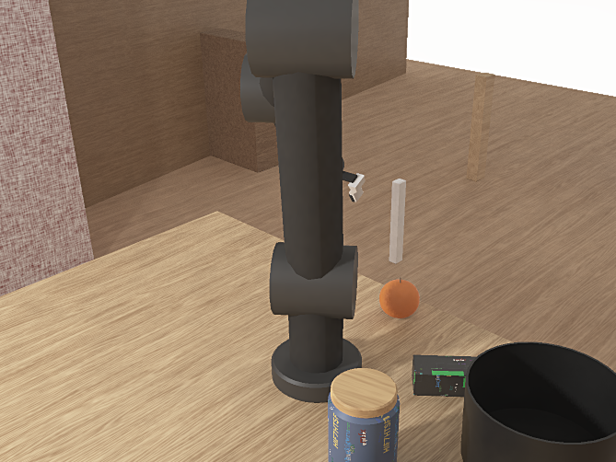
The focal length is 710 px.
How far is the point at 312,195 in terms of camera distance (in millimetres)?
900

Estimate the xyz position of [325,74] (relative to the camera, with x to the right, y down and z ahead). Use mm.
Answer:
(20, -176, 805)

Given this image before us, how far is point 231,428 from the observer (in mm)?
999

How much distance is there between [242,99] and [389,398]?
49.3cm

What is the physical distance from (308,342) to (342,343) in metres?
0.06

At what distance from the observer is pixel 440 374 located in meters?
1.04

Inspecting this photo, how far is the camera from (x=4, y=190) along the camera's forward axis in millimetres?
2676

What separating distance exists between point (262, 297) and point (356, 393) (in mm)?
481

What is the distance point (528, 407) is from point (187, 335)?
1.832ft

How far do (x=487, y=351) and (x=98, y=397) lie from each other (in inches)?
22.63

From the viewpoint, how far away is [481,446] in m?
0.87

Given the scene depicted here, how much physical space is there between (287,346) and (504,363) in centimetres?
32.9

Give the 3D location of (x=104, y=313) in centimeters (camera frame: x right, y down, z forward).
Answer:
(-36.6, 14.8, 127.5)

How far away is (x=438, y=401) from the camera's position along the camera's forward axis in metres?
1.04

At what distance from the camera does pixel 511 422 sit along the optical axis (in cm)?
99.5

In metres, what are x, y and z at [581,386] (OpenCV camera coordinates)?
(0.371, 0.212, 0.968)

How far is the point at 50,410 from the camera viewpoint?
40.89 inches

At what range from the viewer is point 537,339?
100.32 inches
